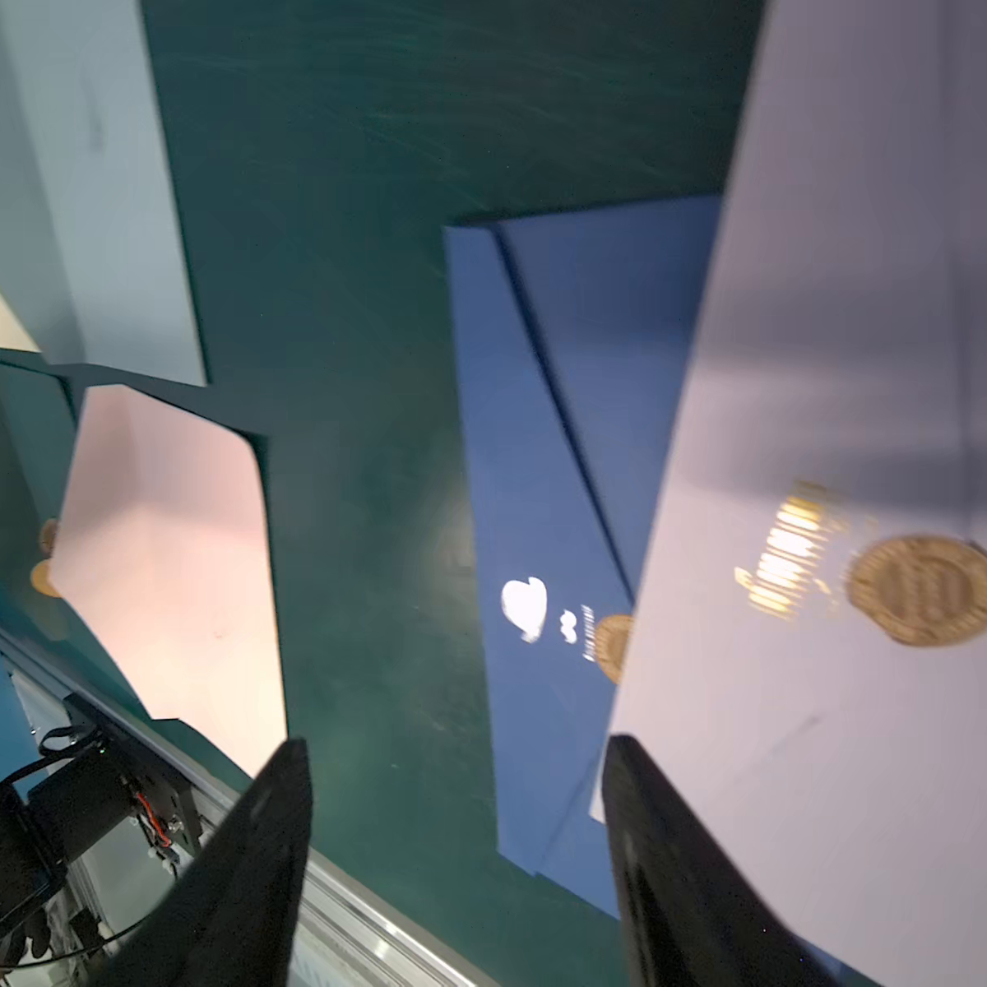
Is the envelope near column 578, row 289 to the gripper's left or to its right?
right
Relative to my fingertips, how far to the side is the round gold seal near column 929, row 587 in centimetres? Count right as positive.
10.1
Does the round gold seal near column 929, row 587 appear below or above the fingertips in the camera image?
above
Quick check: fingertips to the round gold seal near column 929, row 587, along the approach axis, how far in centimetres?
3.1
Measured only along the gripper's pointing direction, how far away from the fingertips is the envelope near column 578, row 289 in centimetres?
8.2
